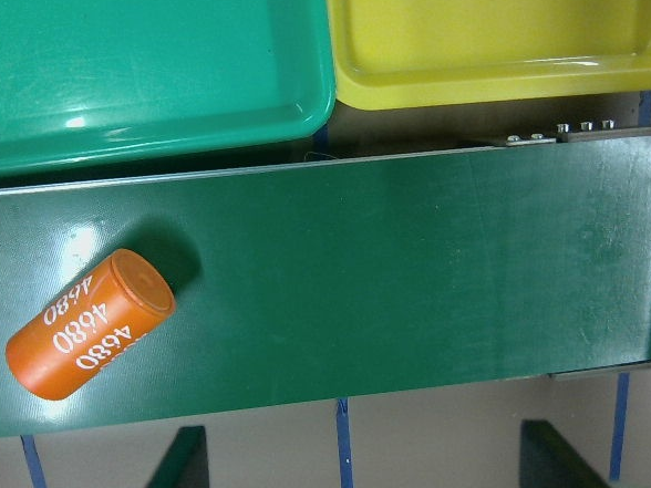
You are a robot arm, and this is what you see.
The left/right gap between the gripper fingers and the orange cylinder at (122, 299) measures 11.3 cm to the left.
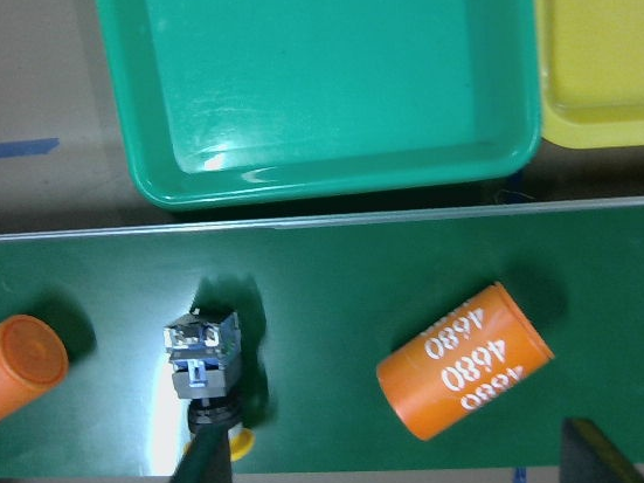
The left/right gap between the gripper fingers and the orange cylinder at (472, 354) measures 4.6 cm to the right.
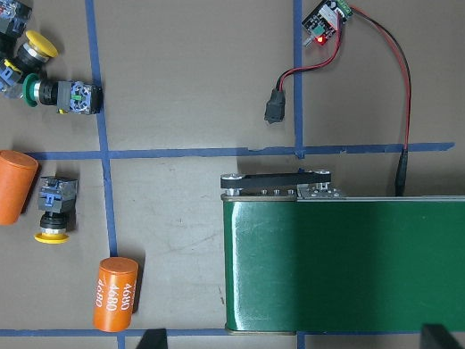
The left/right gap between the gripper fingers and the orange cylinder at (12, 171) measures 30.1 cm to the left.
